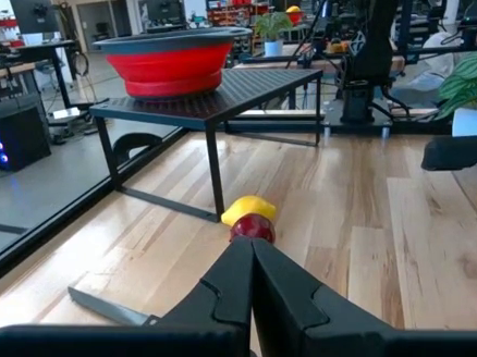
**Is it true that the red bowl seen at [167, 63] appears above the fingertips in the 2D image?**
Yes.

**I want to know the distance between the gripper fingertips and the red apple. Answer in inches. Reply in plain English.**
The separation between the fingertips and the red apple measures 10.3 inches.

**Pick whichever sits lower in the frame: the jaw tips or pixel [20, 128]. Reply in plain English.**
The jaw tips are lower in the frame.

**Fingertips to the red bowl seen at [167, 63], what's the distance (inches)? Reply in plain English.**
Measured from the fingertips, the red bowl seen at [167, 63] is 15.1 inches away.

